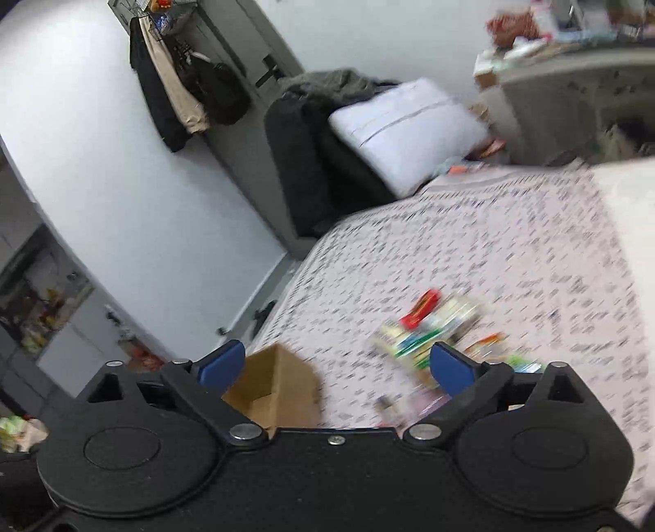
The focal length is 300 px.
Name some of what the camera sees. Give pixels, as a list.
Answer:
- box (274,387)

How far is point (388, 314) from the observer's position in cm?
46.3

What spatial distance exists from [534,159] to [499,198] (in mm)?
571

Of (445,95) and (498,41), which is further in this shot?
(445,95)

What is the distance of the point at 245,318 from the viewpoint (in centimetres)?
159.1

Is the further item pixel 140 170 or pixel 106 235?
pixel 140 170

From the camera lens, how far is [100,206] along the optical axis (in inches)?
41.69

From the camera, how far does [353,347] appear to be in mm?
457

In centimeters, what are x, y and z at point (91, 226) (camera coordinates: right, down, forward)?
(-108.8, -19.2, 102.4)

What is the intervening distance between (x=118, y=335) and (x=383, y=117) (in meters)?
2.45

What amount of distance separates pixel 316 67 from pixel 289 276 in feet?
3.83

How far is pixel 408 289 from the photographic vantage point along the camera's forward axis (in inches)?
18.83

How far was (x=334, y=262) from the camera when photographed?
66.3 cm

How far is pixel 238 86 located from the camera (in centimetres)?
112.0

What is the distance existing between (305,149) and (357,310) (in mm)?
407

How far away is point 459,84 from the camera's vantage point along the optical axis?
79.2 cm

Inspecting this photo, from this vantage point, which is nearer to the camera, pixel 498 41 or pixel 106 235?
pixel 498 41

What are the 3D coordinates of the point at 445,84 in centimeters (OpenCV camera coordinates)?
(35.0, -59.6, 81.1)
